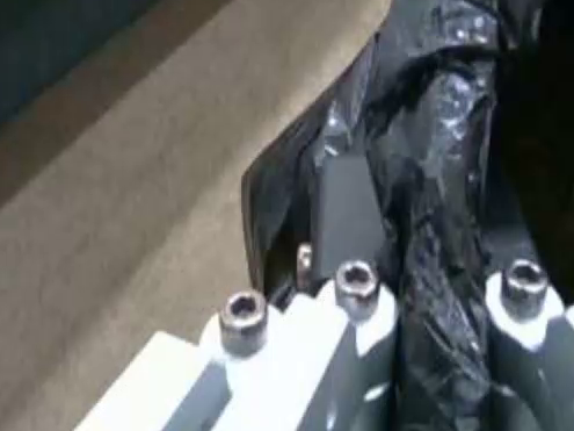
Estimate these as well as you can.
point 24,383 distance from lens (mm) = 522
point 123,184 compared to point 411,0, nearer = point 411,0
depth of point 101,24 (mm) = 437
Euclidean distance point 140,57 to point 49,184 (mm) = 190
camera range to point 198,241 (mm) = 617
